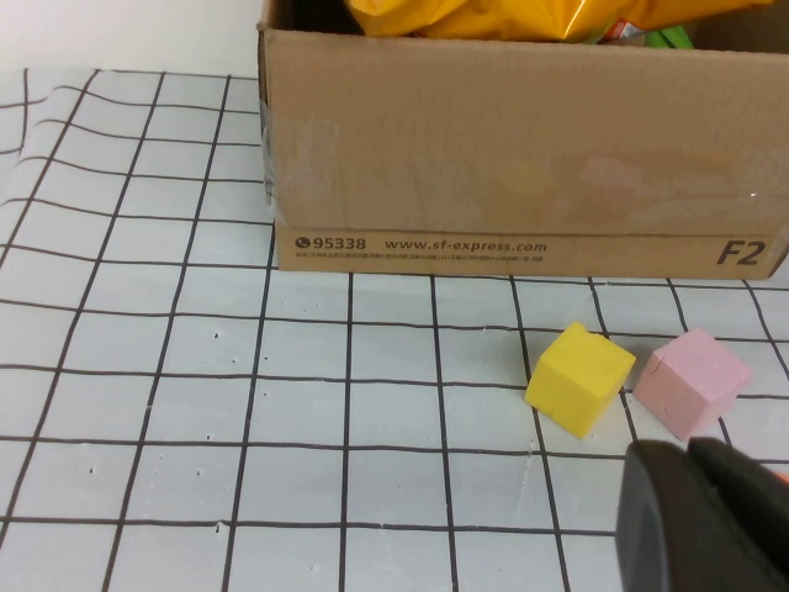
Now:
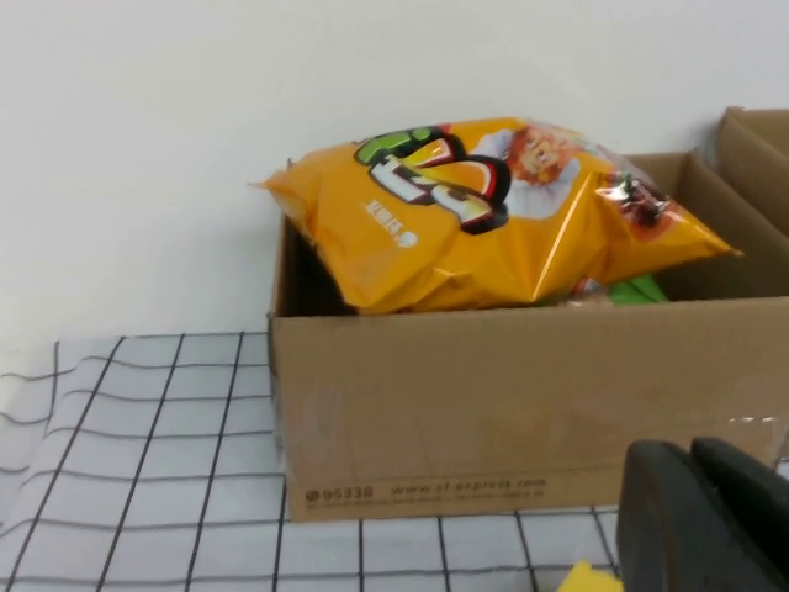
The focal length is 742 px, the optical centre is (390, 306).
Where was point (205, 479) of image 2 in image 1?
[189, 221]
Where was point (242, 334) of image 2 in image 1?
[229, 78]
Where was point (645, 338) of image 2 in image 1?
[683, 90]
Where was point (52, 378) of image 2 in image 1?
[22, 106]
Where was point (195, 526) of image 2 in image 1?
[179, 265]
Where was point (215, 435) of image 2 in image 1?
[199, 180]
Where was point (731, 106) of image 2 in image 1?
out of view
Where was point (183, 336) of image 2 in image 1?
[164, 74]
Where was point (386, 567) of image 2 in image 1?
[375, 318]
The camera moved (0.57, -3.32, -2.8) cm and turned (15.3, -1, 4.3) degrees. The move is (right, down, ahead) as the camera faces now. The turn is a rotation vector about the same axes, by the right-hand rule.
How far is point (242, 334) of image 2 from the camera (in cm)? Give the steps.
In image 1: (229, 78)
Lens distortion: small
With the camera's turn undone = (229, 78) rotated by (-15.3, 1, -4.3) degrees = (240, 295)
Disparity in y = 295 - 334 = -39 px
Pixels from centre = 295 - 306 = -11 px
Depth = (focal length * move down - pixels from centre * move ahead) / disparity = (742 * (-3.32) - (-11) * (-2.8)) / (-39) = (-2463.44 - 30.8) / (-39) = -2494.24 / (-39) = 64.0 cm
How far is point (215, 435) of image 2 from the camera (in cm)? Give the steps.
In image 1: (199, 180)
Lens distortion: small
With the camera's turn undone = (199, 180) rotated by (-15.3, 1, -4.3) degrees = (213, 394)
Disparity in y = 394 - 435 = -41 px
Pixels from centre = 394 - 306 = 88 px
Depth = (focal length * move down - pixels from centre * move ahead) / disparity = (742 * (-3.32) - 88 * (-2.8)) / (-41) = (-2463.44 - (-246.4)) / (-41) = -2217.04 / (-41) = 54.1 cm
